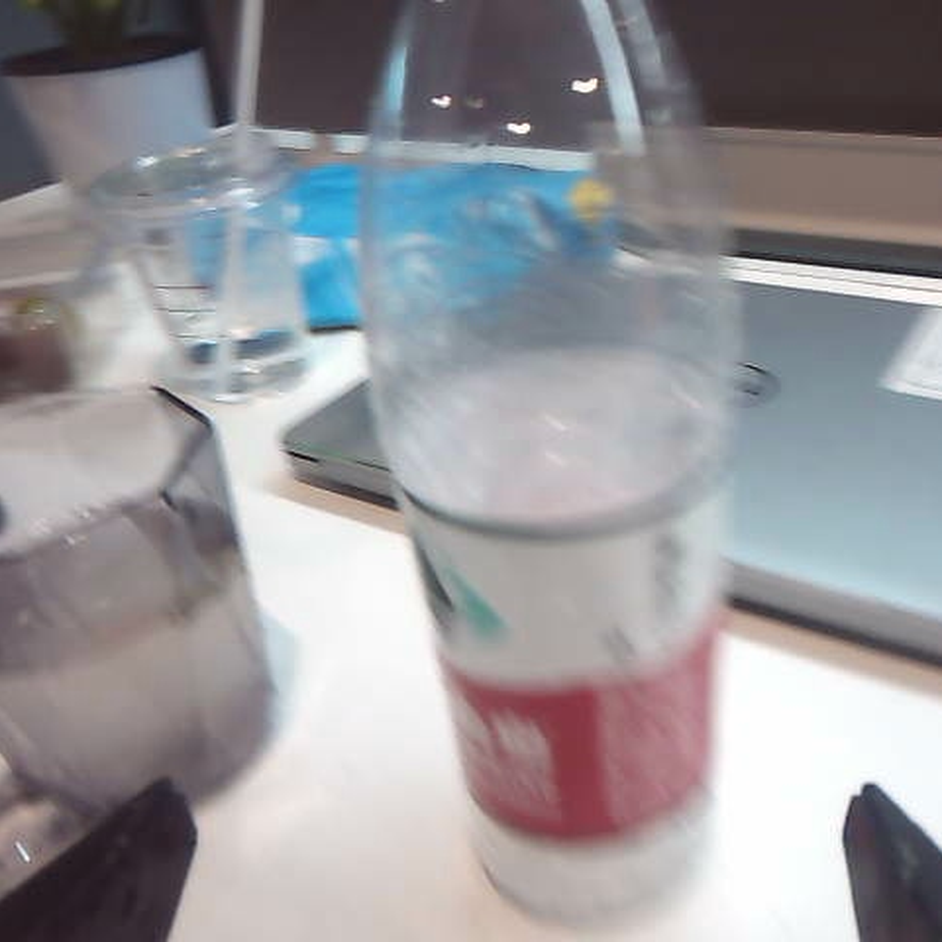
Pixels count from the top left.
the laptop side relative to gripper (left/right) ... right
